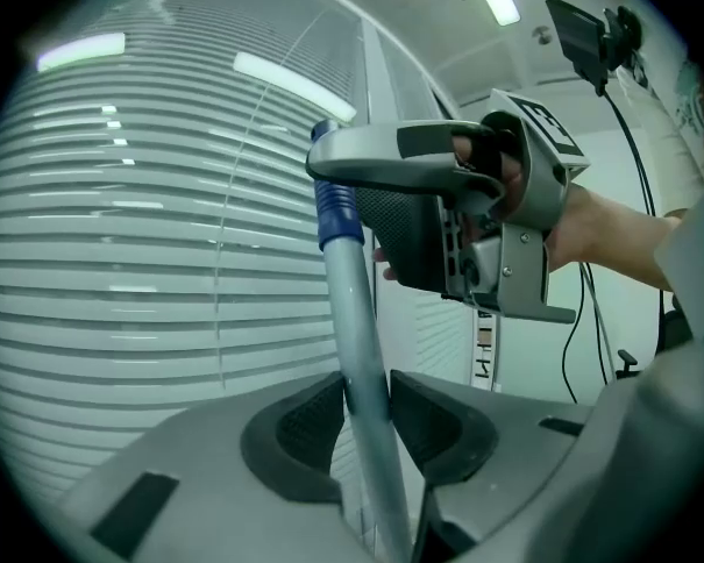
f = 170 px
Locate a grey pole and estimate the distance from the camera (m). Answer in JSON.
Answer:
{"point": [357, 336], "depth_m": 0.095}
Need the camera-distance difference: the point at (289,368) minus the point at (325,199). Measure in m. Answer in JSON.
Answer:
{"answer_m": 0.061}
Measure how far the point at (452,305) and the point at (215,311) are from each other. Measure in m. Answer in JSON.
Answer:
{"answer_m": 0.492}
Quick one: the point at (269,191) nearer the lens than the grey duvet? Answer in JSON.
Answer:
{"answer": null}
